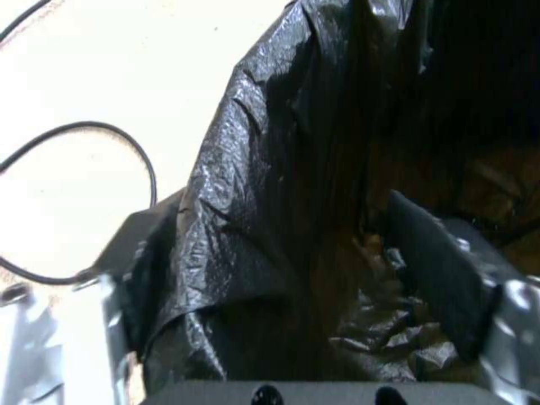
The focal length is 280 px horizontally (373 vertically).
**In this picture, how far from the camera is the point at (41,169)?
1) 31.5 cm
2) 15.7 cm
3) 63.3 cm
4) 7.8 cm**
1) 31.5 cm

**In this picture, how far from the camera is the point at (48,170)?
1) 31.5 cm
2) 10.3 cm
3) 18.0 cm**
1) 31.5 cm

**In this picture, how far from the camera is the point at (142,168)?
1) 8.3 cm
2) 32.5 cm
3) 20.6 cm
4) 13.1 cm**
2) 32.5 cm

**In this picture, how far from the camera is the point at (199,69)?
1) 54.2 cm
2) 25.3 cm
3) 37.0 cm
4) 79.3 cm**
3) 37.0 cm

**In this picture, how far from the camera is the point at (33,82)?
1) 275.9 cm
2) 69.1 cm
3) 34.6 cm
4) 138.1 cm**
3) 34.6 cm

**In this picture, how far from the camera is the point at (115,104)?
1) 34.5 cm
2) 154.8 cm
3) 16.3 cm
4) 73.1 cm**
1) 34.5 cm

